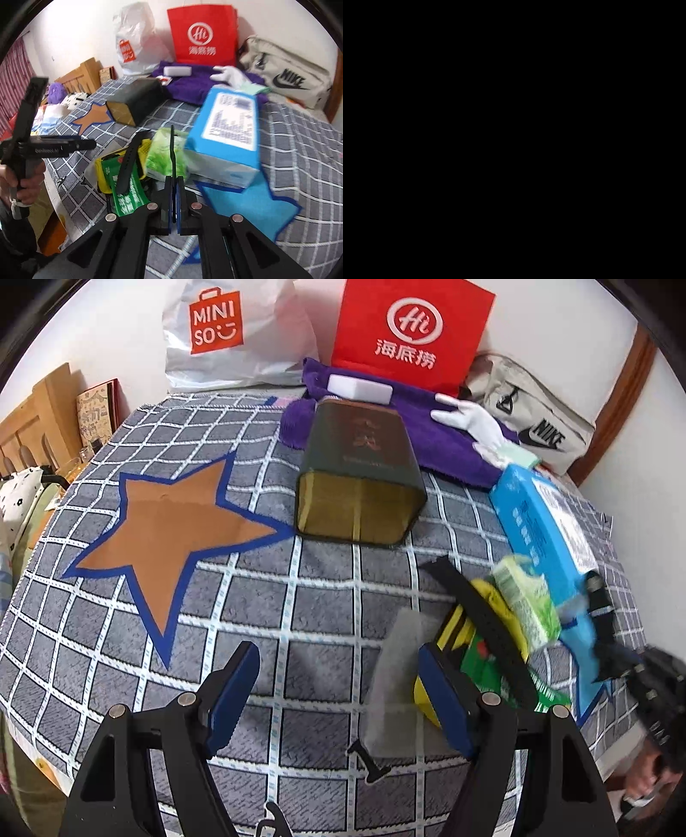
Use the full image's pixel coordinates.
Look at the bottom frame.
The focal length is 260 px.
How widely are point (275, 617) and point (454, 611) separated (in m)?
0.115

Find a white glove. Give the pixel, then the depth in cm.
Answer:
[476, 425], 30.8 cm

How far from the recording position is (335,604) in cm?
16.5

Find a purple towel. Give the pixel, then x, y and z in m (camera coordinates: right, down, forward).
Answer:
[429,425], at (0.132, -0.223, 0.325)

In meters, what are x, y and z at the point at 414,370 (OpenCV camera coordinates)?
(0.123, -0.338, 0.321)

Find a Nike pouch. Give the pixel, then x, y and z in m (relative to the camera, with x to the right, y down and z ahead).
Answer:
(535, 421), at (0.371, -0.294, 0.324)

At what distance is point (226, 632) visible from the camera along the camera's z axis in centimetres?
14.2

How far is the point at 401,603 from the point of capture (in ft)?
0.572

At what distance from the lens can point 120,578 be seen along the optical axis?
0.469 ft

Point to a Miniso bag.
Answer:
(223,330)

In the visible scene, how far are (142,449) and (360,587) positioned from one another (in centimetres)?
28.8

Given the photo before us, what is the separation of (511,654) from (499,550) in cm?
12.1

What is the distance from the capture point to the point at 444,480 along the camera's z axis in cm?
26.1

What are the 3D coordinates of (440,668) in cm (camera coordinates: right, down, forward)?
(3.8, 3.4, 9.0)

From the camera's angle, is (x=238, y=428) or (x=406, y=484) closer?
(x=406, y=484)

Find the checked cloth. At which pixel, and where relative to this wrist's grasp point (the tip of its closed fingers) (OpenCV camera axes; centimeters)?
(300,614), offset (-2.3, -1.3, 2.7)

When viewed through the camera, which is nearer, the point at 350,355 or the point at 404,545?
the point at 404,545

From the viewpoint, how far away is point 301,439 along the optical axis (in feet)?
0.772

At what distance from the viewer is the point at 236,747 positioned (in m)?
0.113

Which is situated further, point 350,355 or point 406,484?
point 350,355

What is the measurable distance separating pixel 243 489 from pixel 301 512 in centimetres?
7.1

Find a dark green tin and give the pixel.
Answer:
(360, 480)

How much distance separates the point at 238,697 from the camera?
8.3 cm
